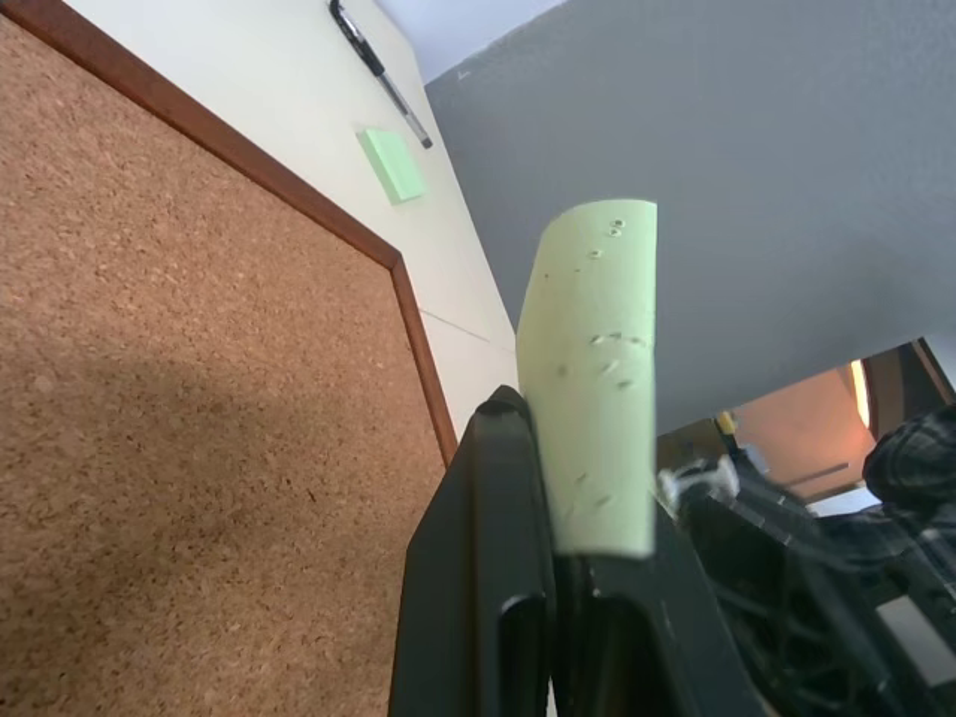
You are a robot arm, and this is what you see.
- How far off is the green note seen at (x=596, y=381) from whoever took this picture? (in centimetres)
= 7.4
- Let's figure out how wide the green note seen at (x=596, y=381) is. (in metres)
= 0.019
